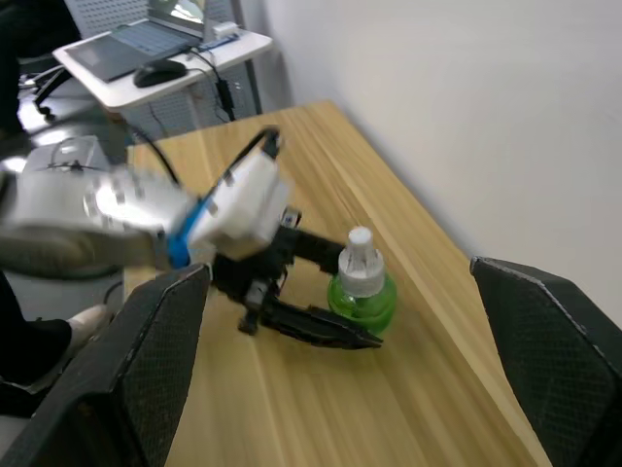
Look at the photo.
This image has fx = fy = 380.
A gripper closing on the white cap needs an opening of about 3.0 centimeters.
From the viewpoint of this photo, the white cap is 25.3 centimeters away.
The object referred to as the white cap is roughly 4.9 centimeters long.
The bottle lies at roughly 26.2 centimeters from the camera.
